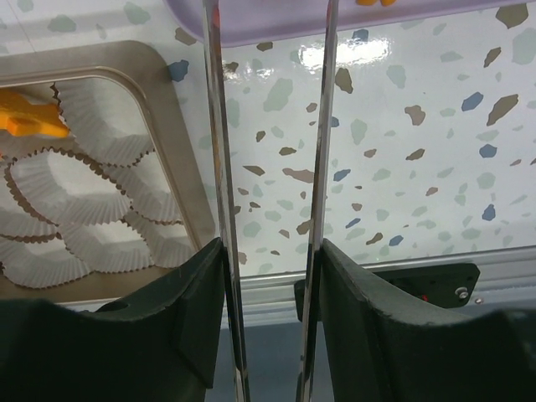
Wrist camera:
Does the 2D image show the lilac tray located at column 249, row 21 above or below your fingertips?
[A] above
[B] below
A

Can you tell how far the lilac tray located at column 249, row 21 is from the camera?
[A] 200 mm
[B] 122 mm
A

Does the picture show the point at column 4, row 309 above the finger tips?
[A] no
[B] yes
A

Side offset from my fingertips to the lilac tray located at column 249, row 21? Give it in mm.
Left: 14 mm.

